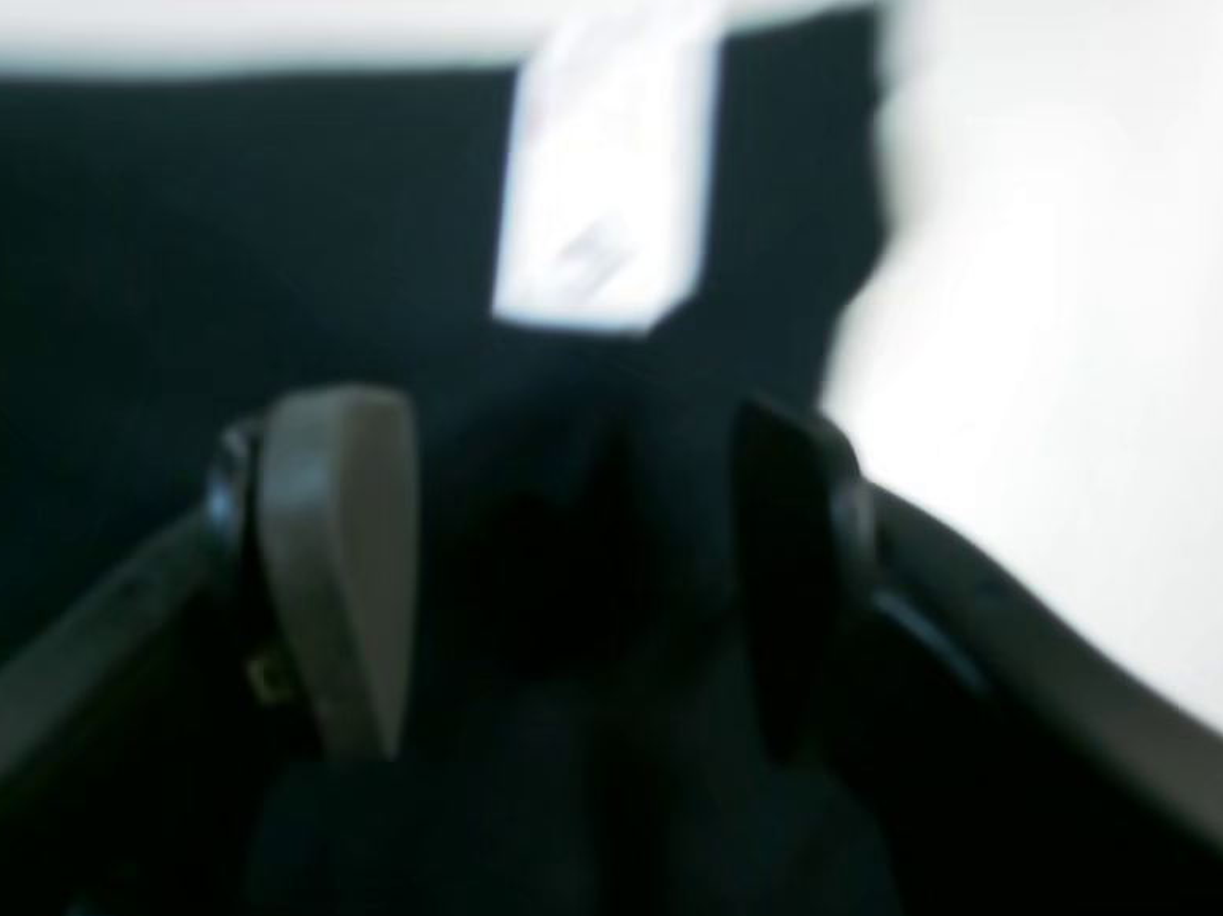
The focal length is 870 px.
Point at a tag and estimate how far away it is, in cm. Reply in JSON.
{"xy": [613, 110], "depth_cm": 18.4}
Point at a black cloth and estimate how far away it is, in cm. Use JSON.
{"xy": [0, 415], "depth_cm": 13.2}
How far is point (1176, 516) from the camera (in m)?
0.203
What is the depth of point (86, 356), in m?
0.137
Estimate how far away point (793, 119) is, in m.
0.193
